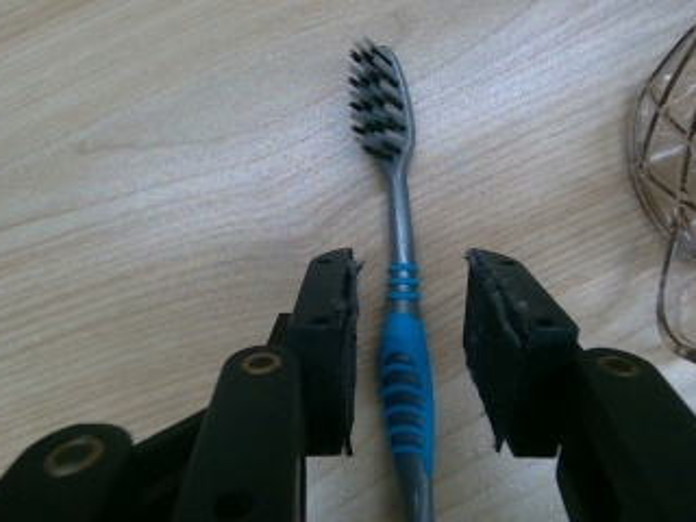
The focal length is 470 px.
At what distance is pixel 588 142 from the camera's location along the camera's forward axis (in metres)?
0.12

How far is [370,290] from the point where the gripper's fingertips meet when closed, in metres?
0.01

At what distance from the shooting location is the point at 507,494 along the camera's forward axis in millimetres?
118

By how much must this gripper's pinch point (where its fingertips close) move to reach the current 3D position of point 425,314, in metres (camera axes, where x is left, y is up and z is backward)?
(-0.006, -0.007, -0.011)

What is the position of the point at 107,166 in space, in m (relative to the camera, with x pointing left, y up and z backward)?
(0.067, 0.026, -0.132)

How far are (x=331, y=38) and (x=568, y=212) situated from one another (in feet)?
0.26

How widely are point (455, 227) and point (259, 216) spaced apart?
0.173 feet

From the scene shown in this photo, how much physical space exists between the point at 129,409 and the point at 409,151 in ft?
0.33

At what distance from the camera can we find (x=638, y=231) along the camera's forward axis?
0.12 meters

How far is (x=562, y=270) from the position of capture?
121 millimetres

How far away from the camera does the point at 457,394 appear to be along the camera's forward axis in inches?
4.76

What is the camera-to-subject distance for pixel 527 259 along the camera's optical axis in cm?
12.2

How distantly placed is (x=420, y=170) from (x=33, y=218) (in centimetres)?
10.8

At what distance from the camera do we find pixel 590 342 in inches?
4.70

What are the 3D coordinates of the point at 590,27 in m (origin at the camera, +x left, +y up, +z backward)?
(-0.067, 0.064, -0.126)

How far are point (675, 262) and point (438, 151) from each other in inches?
2.63

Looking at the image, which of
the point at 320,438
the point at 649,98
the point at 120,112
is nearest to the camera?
the point at 320,438

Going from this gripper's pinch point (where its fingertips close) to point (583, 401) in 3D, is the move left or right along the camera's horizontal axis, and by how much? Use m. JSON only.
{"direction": "right", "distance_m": 0.019}

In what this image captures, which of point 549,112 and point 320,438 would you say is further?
point 549,112

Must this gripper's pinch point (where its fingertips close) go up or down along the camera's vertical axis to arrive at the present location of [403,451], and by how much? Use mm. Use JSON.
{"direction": "down", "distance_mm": 31}

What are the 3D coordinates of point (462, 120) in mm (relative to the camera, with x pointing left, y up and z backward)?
(-31, 38, -126)

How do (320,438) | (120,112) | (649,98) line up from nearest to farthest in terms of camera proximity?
1. (320,438)
2. (649,98)
3. (120,112)

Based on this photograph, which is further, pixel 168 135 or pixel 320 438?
pixel 168 135

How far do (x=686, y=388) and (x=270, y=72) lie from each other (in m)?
0.14

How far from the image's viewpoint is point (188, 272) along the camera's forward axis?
12.8 cm

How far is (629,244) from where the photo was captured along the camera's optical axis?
0.396ft
